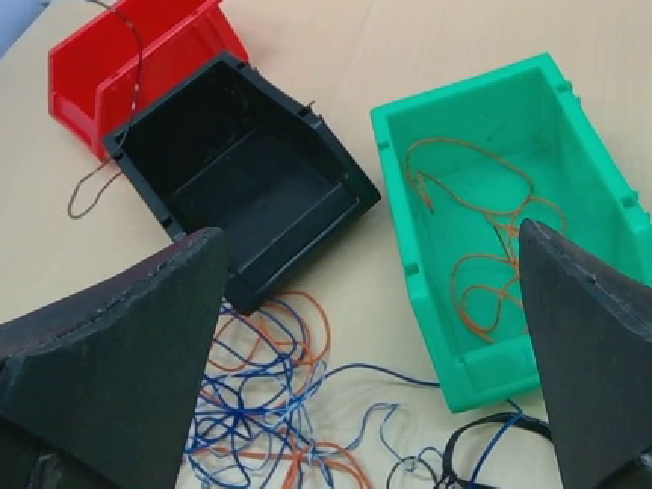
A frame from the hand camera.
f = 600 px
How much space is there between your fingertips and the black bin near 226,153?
Right now, the black bin near 226,153 is 0.389 m from the gripper tips.
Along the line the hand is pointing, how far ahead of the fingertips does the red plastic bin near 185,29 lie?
Ignoring sideways offset, the red plastic bin near 185,29 is ahead of the fingertips along the gripper's axis by 0.342 m.
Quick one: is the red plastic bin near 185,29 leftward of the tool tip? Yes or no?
yes
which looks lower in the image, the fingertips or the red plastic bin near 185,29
The fingertips are lower in the image.
